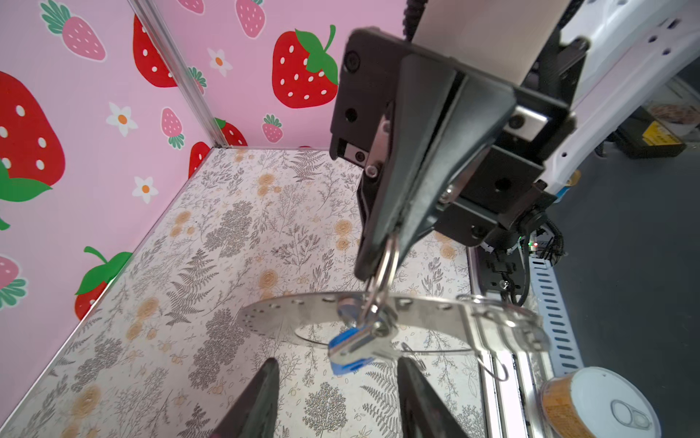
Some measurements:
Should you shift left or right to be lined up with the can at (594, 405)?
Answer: right
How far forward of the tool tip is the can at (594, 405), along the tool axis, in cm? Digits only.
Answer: 9.3
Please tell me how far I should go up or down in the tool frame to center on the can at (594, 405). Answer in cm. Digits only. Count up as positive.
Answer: -18.9
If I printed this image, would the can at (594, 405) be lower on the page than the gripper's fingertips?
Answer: yes
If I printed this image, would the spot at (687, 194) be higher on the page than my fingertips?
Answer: yes
